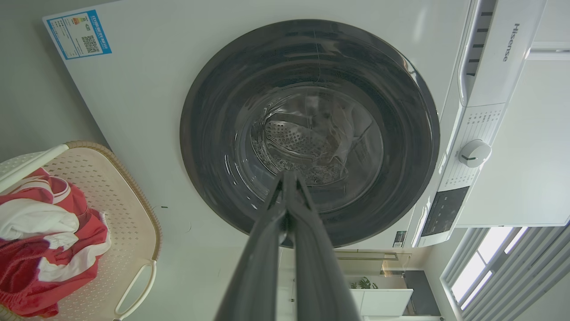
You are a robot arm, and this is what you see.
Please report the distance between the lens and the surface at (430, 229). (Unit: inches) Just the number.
22.8
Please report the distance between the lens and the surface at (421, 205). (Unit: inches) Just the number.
20.2
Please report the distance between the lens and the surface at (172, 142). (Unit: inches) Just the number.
17.8
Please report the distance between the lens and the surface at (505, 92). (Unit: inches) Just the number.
14.9
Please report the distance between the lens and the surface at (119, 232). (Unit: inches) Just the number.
17.7
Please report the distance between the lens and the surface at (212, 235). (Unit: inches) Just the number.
24.0
